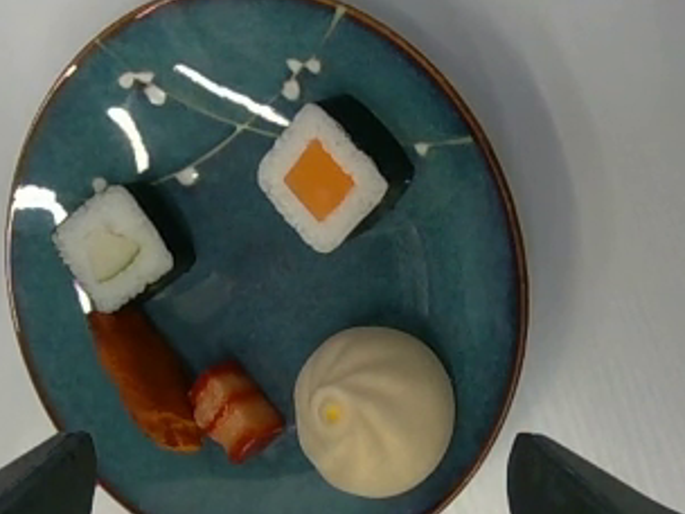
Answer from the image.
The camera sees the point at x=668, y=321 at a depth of 29.2 centimetres.
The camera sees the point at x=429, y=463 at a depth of 29.0 centimetres.
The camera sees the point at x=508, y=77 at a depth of 30.3 centimetres.
